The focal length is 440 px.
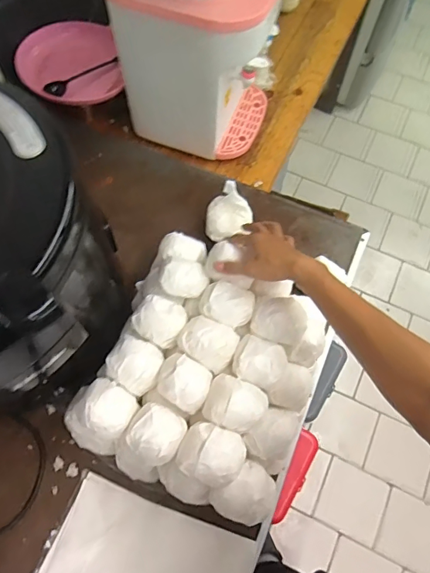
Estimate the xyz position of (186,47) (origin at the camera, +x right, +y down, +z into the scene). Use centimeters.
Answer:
(-5.2, -43.1, 78.7)

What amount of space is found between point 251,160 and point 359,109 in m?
1.52

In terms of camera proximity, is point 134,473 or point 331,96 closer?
point 134,473

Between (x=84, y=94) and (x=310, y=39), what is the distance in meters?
0.67

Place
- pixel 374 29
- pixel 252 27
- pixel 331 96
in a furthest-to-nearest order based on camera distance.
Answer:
pixel 331 96, pixel 374 29, pixel 252 27

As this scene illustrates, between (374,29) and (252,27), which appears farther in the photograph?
(374,29)

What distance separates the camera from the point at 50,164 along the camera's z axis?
494 millimetres

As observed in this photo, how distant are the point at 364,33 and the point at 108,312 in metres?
1.71

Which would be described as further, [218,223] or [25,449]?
[218,223]

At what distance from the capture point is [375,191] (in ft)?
6.58

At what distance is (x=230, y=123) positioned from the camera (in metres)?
1.02

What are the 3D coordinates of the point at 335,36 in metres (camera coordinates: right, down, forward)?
(0.342, -0.711, 1.237)

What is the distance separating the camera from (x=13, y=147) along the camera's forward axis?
0.49 m

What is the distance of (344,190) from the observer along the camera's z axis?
201.6cm

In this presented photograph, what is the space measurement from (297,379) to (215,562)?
0.29m

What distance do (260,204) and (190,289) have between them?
0.30m

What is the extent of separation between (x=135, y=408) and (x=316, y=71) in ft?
3.22

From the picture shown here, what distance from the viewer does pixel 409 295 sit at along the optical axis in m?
1.74

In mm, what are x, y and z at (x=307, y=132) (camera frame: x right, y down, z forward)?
(442, -731, 2072)

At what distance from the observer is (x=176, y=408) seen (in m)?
0.64

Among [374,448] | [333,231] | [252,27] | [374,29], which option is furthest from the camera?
[374,29]

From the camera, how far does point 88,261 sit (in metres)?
0.62

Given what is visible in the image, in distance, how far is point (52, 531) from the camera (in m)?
0.66
